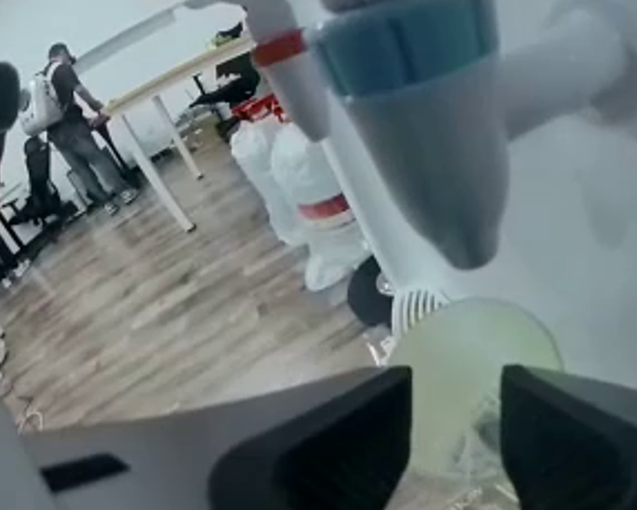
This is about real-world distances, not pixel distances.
The distance from the point at (217,297) to the point at (201,159) is 2.21 m.
In the real scene, the point at (210,277) and the point at (237,154) are separated by 0.55 m, point to point.
The point at (255,286) sits 1.30 m from the camera.
Looking through the camera, the point at (252,87) is about 3.37 m away.
In this photo, of the point at (210,277) and the point at (201,159), the one closer to the camera is the point at (210,277).
The Euclidean distance from the point at (150,341) to the point at (252,87) measures 2.86 m.
From the viewpoint of this photo, the point at (237,154) is 1.19 m away.
The distance from the camera to the point at (217,297) is 1.35 m.
